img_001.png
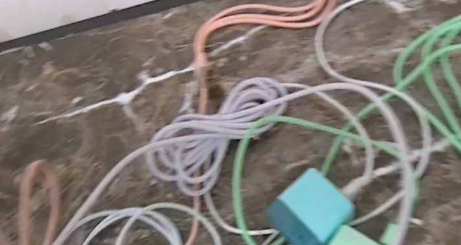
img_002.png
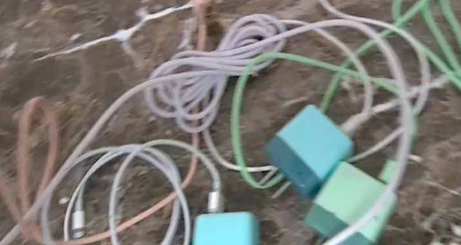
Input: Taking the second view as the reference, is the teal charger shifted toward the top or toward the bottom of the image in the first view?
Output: toward the bottom
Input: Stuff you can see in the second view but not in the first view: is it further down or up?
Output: down
